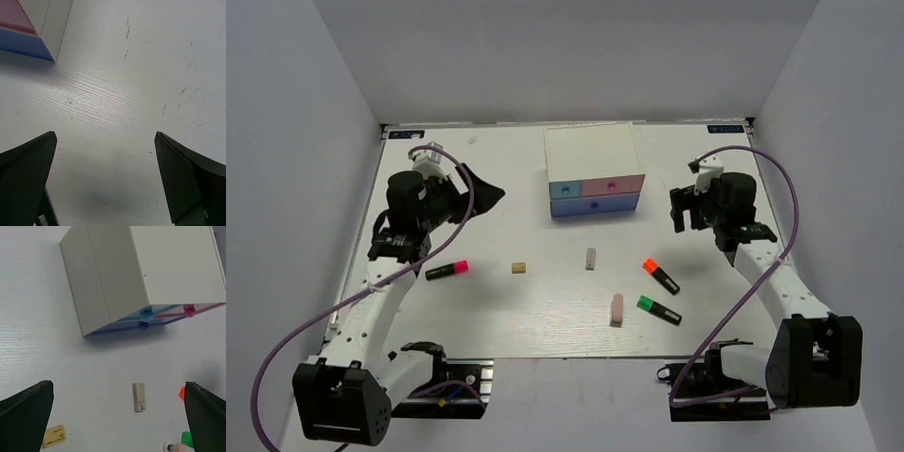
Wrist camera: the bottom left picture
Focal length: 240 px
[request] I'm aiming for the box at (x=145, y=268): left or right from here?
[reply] Right
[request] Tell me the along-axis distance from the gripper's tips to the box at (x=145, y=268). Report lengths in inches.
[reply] Roughly 7.5 in
